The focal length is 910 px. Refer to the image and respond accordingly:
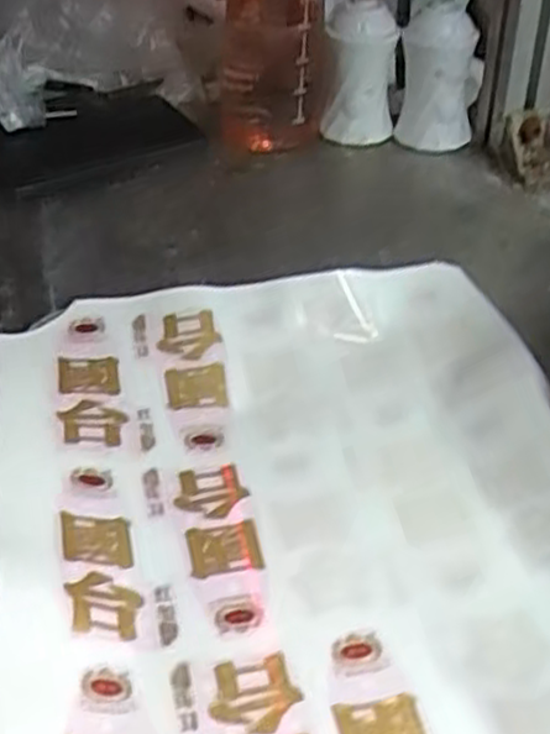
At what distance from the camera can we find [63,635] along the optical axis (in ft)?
1.149

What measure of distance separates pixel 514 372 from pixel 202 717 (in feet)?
0.767

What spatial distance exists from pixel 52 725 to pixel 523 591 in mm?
194

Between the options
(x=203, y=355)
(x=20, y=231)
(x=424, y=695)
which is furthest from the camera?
(x=20, y=231)

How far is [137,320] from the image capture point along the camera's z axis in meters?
0.500

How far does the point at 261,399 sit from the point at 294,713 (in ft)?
0.553

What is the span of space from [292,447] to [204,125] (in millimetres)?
365

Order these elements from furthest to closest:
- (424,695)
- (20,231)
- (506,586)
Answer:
(20,231), (506,586), (424,695)

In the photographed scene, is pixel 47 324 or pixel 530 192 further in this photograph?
pixel 530 192

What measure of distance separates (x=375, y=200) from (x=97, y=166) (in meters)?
0.205

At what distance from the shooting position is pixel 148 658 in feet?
1.185

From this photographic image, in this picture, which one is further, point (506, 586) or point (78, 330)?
point (78, 330)

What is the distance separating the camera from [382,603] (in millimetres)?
385

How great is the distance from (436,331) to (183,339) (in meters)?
0.139

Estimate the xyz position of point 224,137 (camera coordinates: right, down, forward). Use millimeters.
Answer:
(-40, -181, 705)

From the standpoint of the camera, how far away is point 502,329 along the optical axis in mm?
495

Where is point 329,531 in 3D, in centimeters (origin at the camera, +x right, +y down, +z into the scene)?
(2.4, 7.3, 41.2)

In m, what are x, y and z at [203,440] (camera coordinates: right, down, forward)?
(-0.035, 0.036, 0.453)

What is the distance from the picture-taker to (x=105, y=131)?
26.62 inches

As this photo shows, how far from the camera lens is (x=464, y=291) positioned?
1.708 feet

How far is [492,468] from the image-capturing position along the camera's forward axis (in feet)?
1.439

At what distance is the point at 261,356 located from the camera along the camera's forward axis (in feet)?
1.625
